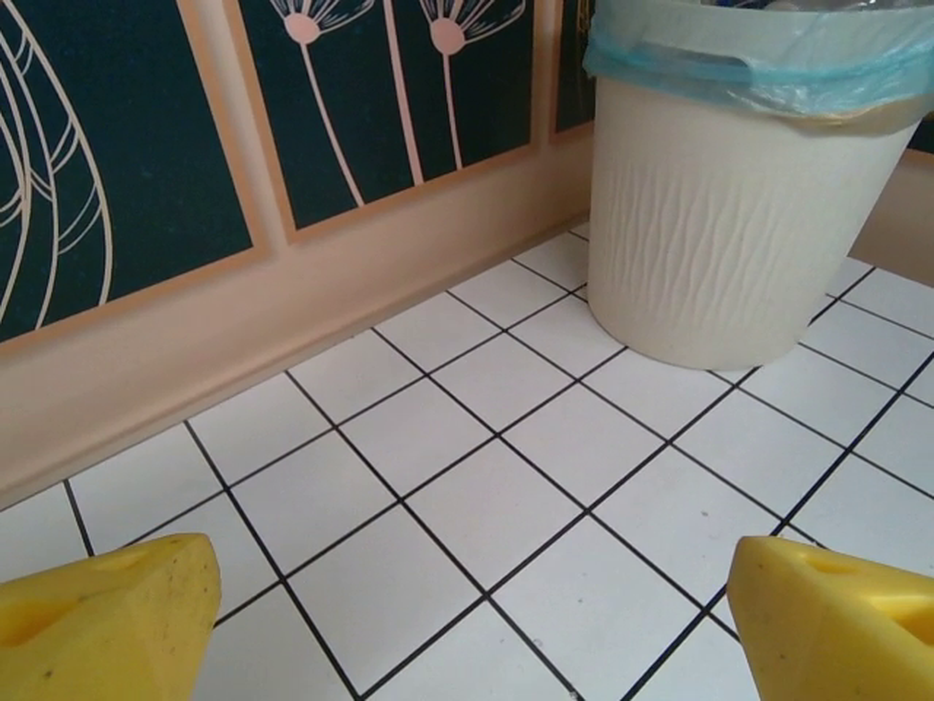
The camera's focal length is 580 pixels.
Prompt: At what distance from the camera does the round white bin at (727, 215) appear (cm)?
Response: 42.6

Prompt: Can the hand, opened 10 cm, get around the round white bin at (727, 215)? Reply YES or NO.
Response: NO

